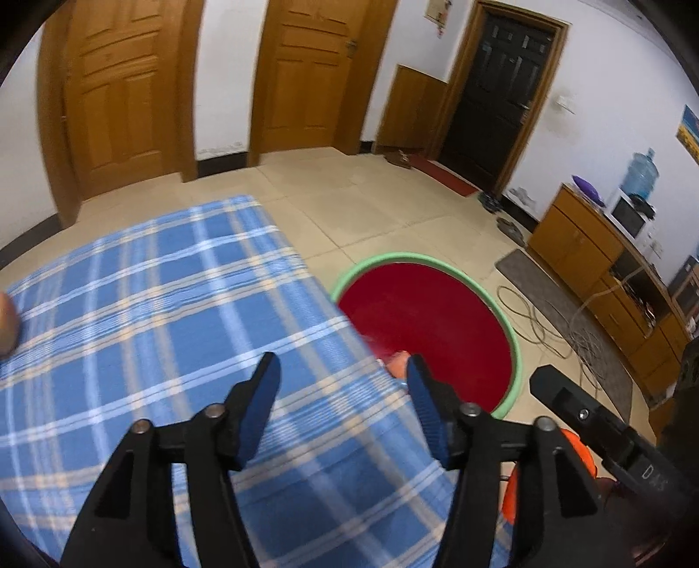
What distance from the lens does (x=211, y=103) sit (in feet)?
3.68

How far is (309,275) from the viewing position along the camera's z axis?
0.906 ft

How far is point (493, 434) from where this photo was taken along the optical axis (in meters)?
0.06

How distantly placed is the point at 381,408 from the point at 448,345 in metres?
0.26

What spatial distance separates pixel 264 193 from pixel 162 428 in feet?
5.03

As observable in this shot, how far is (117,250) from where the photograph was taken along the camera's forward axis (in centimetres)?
24.1

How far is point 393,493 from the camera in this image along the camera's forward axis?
0.15 meters

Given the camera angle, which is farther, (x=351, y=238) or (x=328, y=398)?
(x=351, y=238)

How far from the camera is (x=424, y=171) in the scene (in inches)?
86.98

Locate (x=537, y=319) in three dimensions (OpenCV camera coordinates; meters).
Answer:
(1.019, 0.162, 1.167)

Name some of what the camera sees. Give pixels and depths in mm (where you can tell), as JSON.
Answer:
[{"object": "orange scrap", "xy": [400, 365]}, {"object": "wooden cabinet", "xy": [581, 244]}, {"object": "plaid cloth", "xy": [153, 306], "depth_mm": 209}]

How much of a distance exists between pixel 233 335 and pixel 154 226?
212 mm

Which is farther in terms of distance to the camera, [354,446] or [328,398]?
[328,398]

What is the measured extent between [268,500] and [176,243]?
0.28 m

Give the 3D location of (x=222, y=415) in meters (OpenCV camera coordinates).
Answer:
(-0.039, 0.040, 0.071)

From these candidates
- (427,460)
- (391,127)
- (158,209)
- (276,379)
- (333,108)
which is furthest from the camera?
(391,127)

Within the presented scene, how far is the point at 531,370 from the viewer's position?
36.76 inches

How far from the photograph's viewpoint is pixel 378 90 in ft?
5.67
